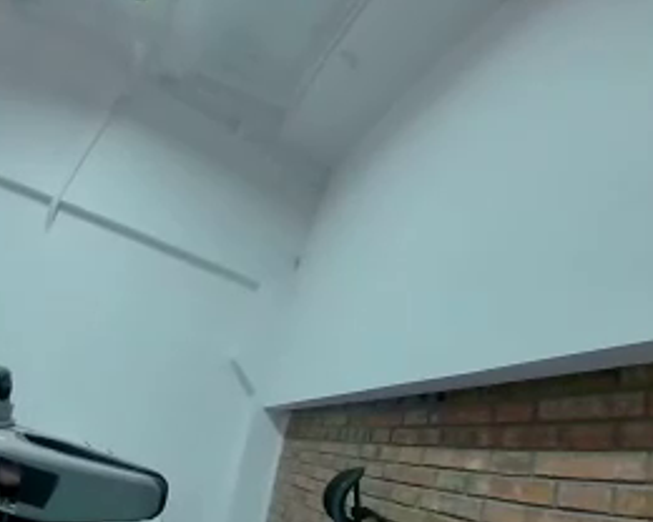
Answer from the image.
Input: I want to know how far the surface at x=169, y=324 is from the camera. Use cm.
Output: around 206.4 centimetres
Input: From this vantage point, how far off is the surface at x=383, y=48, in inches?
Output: around 81.4 inches
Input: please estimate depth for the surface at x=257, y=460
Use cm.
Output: around 188.1 centimetres
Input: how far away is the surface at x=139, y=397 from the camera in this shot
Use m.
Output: around 1.842 metres
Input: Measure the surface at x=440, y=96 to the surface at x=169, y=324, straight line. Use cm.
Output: around 176.4 centimetres
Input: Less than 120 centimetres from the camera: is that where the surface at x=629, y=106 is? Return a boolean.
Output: true
